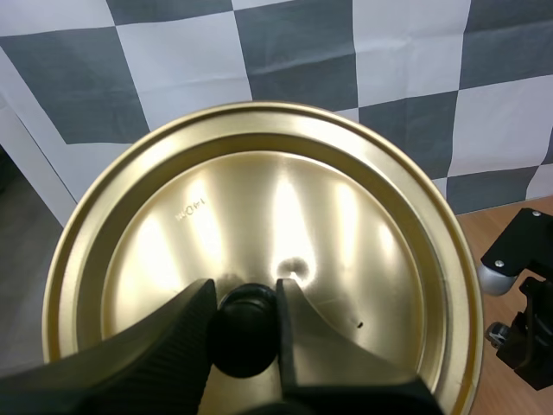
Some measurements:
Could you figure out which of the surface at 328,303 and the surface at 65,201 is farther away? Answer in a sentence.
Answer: Seen from the camera, of the surface at 328,303 and the surface at 65,201 the further one is the surface at 65,201.
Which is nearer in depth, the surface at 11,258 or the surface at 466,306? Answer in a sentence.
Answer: Measured from the camera, the closer of the surface at 11,258 and the surface at 466,306 is the surface at 466,306.
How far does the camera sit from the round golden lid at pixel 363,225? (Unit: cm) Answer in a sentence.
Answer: The camera sees the round golden lid at pixel 363,225 at a depth of 15.1 centimeters.
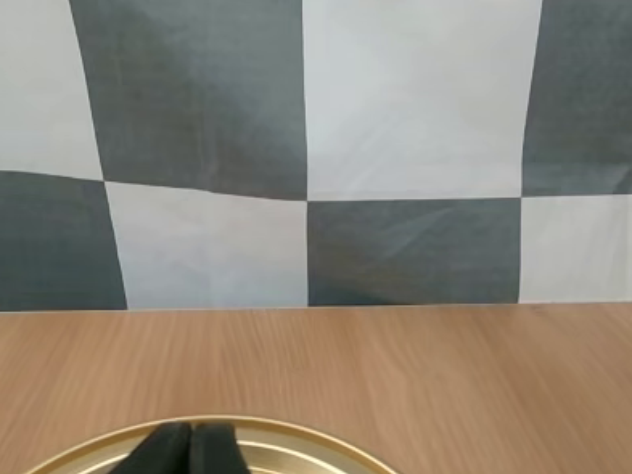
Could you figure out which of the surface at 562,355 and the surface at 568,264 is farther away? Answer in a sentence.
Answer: Seen from the camera, of the surface at 562,355 and the surface at 568,264 the further one is the surface at 568,264.
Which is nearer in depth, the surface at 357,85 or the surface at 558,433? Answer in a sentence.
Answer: Measured from the camera, the closer of the surface at 357,85 and the surface at 558,433 is the surface at 558,433.
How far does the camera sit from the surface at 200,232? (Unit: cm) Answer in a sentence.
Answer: The camera sees the surface at 200,232 at a depth of 46.3 centimeters.
